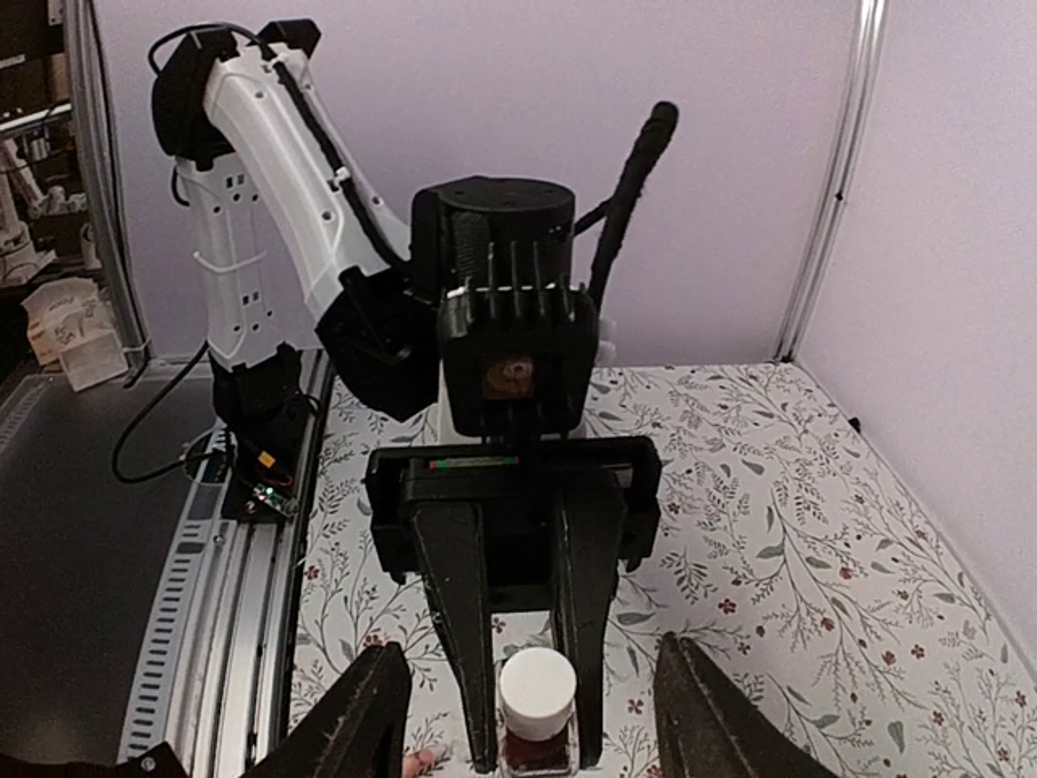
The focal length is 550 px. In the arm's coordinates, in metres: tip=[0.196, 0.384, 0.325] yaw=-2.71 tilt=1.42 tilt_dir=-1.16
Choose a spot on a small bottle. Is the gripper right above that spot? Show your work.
Small bottle: at (538, 676)
Where the gripper would land: (524, 687)
Offset right in the picture ≈ 0.003 m
Offset up in the picture ≈ 0.003 m
Picture right, in the arm's axes = (cos(yaw), sin(yaw)) = (cos(-2.71), sin(-2.71)) = (-0.908, -0.418)
Picture up, in the arm's axes = (-sin(yaw), cos(yaw)) = (0.418, -0.908)
Move = offset right * picture right + offset up * picture up = 0.003 * (-0.908, -0.418) + 0.003 * (0.418, -0.908) = (-0.001, -0.004) m
Target = tip + move = (0.196, 0.384) + (-0.001, -0.004) = (0.195, 0.380) m
Length of the move = sqrt((-0.001)^2 + (-0.004)^2) = 0.004 m
Lined up (within 0.02 m)? 0.004 < 0.02, so yes
